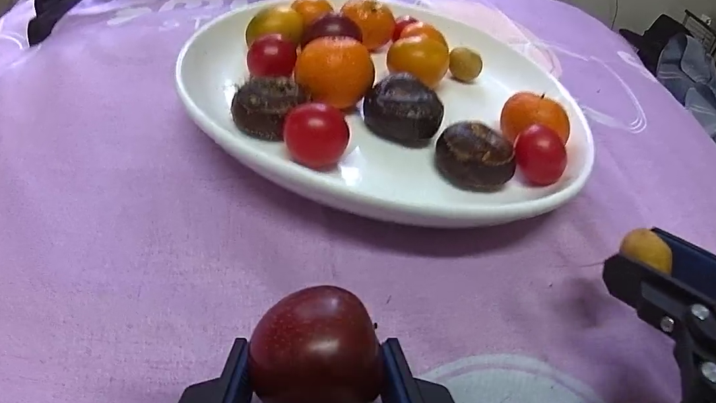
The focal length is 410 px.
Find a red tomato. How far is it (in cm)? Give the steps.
Pixel: (315, 127)
Endpoints: (284, 135), (349, 135)
Span in the image = 349 - 284 = 65 px
Physical span ≈ 2.9 cm
Depth = focal length * physical span / span in the image = 410 * 2.9 / 65 = 18.3 cm
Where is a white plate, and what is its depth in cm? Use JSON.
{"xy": [385, 180], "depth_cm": 19.1}
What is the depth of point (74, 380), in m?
0.126
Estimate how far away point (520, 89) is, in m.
0.258
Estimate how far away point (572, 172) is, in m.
0.183
